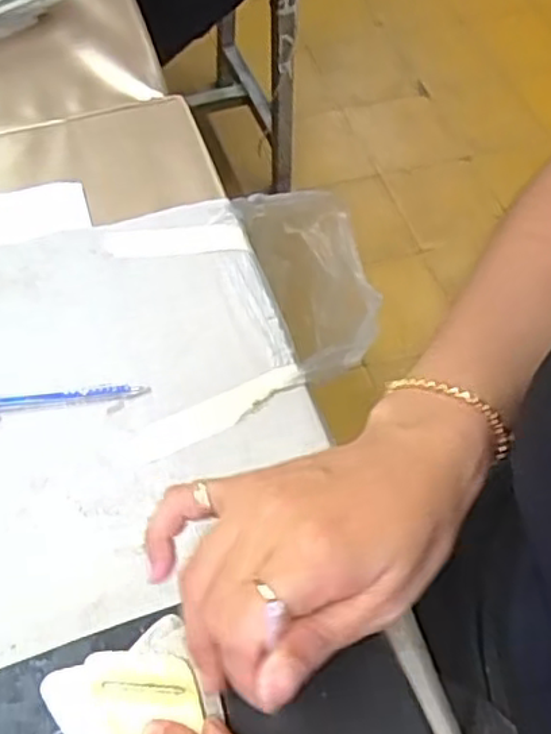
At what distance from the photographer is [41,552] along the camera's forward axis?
0.379m

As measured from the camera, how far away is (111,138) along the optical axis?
52.8 centimetres

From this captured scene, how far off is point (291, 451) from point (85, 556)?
0.122m

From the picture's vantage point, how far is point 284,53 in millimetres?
1235

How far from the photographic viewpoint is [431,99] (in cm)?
166.8

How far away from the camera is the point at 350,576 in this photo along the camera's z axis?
0.274 metres

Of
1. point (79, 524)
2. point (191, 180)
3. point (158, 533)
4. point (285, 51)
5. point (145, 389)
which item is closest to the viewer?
point (158, 533)

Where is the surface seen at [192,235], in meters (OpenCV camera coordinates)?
(-0.053, -0.083, 0.484)

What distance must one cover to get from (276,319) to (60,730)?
0.813ft

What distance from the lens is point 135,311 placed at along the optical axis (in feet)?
1.494

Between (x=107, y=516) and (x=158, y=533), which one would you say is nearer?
(x=158, y=533)

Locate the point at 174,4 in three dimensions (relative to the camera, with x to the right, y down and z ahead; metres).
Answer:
(-0.123, -0.440, 0.929)

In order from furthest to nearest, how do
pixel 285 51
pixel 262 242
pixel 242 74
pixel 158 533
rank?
pixel 242 74 → pixel 285 51 → pixel 262 242 → pixel 158 533

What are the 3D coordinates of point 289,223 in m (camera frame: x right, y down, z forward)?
(0.010, -0.119, 0.648)

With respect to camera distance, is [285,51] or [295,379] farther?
[285,51]

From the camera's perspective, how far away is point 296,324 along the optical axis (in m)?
0.692

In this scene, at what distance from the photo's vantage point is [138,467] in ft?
1.332

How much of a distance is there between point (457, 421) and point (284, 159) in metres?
1.182

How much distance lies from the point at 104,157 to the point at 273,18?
2.558 ft

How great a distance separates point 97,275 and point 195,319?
6.6cm

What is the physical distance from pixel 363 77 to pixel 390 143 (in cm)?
19.2

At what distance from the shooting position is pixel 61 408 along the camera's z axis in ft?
1.363

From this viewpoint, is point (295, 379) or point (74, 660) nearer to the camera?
point (74, 660)
